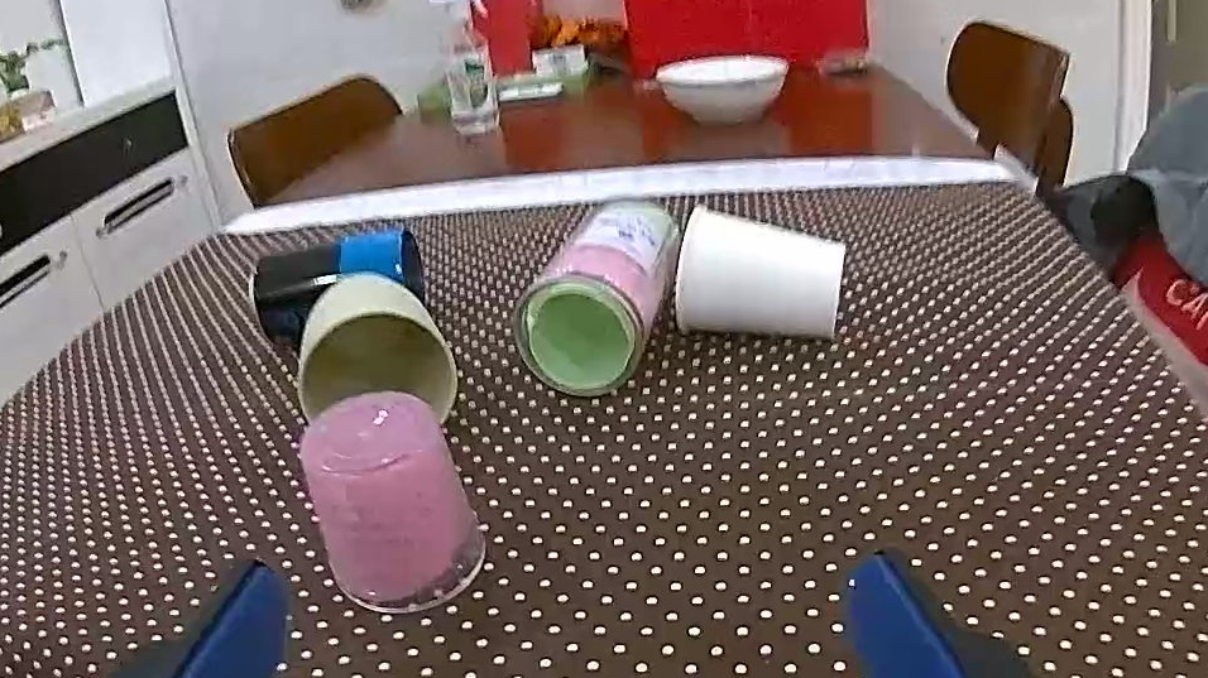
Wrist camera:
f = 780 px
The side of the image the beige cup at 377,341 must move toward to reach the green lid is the right.
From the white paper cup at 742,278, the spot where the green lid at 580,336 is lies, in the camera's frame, 8.7 centimetres to the left, 3.1 centimetres down and 0.4 centimetres back.
